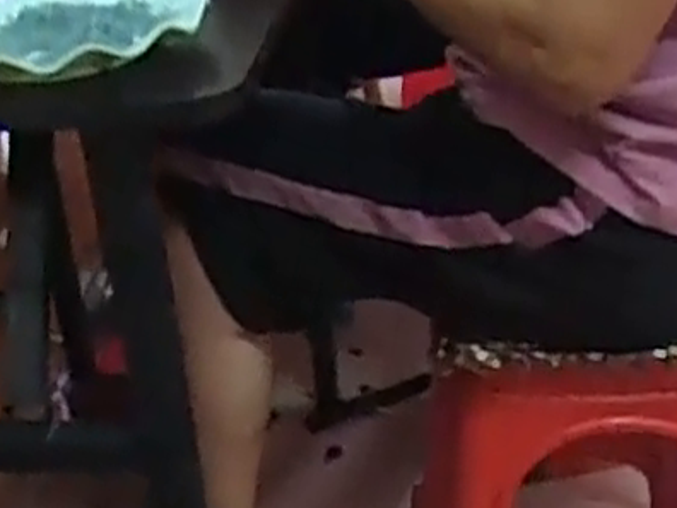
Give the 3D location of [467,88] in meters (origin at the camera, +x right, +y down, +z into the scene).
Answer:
(0.099, -0.127, 0.910)

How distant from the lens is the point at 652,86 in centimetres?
82.4

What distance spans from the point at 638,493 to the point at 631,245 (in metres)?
0.706

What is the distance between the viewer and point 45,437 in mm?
801

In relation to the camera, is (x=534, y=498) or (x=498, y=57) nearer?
(x=498, y=57)

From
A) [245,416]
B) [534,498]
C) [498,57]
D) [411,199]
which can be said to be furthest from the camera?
[534,498]

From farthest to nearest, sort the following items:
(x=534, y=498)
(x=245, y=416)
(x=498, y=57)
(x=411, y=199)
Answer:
(x=534, y=498) → (x=245, y=416) → (x=411, y=199) → (x=498, y=57)

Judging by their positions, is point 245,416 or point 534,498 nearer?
point 245,416

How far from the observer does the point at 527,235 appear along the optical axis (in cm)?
88.5

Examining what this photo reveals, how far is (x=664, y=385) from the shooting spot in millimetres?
949

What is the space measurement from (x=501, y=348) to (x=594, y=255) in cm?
10.8

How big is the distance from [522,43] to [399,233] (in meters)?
0.231

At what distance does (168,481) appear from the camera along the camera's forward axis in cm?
85.8

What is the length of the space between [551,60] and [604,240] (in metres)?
0.166

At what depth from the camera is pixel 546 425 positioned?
0.988 metres

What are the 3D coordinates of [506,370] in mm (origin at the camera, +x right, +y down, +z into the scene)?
(134, 93, 950)

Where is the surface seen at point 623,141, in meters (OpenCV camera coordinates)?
(0.198, -0.079, 0.831)

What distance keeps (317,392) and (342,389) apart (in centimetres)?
3.6

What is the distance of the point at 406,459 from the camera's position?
1.558m

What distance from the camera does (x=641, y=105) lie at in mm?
831

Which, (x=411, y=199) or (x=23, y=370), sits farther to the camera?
(x=411, y=199)

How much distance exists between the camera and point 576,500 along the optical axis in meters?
1.527

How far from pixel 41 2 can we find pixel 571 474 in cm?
102.3
